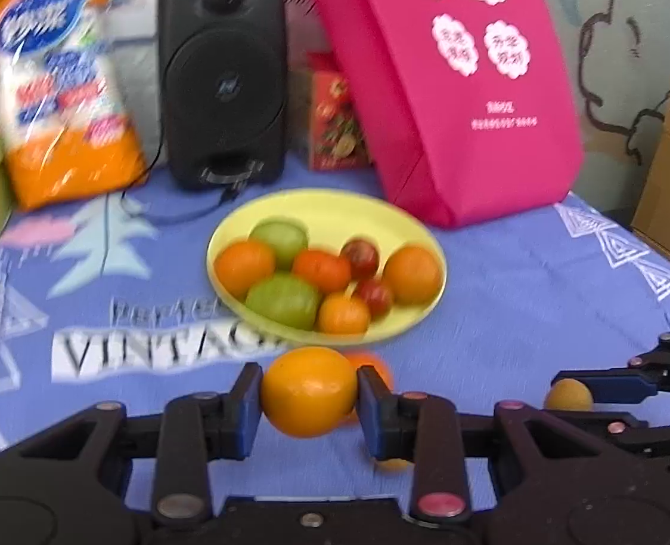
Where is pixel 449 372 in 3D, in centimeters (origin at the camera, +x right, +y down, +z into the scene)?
(7.4, 6.4, 27.4)

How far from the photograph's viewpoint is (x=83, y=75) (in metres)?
0.357

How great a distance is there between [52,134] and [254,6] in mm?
232

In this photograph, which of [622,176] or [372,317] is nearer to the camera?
[372,317]

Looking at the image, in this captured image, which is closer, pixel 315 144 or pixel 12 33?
pixel 12 33

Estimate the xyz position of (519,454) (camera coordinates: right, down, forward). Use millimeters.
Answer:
(36, 35, 75)

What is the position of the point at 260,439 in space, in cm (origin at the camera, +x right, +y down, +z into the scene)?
(-3.8, 8.8, 22.1)

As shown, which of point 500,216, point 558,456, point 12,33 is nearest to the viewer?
point 558,456

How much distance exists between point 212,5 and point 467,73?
0.873 ft

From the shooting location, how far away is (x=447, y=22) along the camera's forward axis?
415 mm

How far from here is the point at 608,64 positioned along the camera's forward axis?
0.756 m

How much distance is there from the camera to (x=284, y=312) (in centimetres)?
27.6

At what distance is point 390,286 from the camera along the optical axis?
0.316 m

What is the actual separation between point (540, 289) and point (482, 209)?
0.346 feet

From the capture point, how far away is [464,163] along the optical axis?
40.4cm

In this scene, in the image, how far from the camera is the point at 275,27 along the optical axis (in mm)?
375

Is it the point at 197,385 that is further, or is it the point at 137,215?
the point at 137,215

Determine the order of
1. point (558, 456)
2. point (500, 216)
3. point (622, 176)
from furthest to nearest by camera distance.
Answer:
1. point (622, 176)
2. point (500, 216)
3. point (558, 456)

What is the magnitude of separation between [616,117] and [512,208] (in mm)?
702

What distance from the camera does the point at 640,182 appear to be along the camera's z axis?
1.068 meters

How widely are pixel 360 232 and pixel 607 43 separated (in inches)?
31.23

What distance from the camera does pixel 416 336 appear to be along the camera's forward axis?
0.301 m

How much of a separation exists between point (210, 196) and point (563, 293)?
346mm
